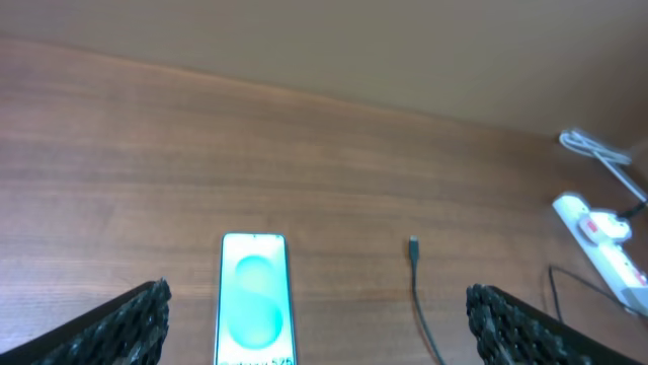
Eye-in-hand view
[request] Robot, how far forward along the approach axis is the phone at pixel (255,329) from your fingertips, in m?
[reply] 0.141 metres.
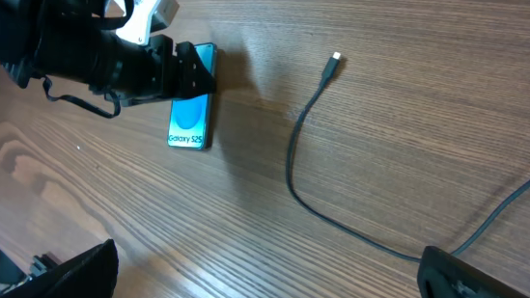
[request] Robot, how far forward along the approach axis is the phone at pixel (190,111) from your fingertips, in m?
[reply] 0.331 metres.
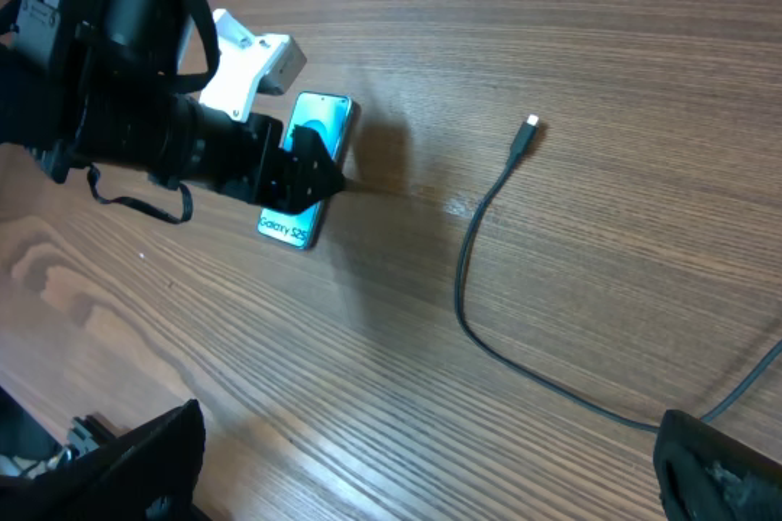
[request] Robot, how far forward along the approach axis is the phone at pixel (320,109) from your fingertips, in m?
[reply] 0.383 metres.
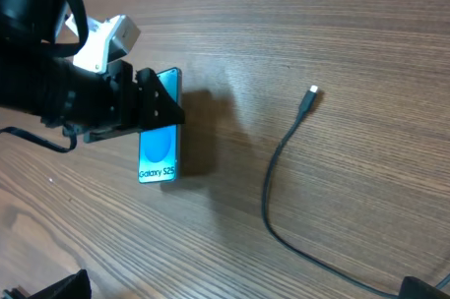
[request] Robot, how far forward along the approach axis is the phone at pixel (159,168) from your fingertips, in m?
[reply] 0.285 metres.
